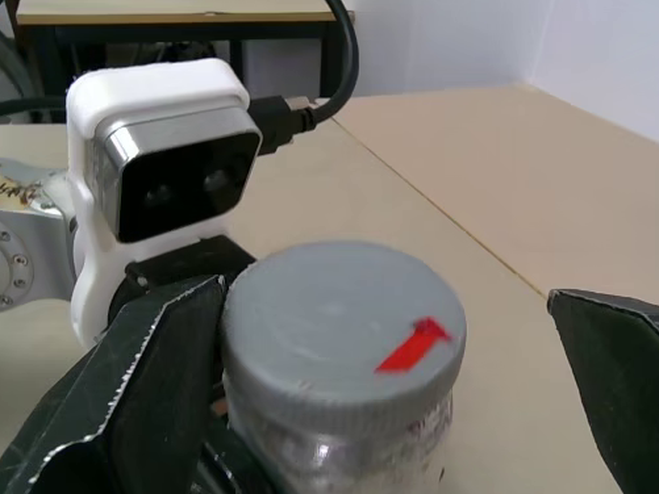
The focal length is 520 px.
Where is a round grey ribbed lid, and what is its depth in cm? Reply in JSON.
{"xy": [317, 317], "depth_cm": 9.5}
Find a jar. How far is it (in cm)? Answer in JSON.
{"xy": [343, 331], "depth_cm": 9.5}
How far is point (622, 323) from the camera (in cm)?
7.9
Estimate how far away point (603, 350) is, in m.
0.084
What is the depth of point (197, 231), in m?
0.173
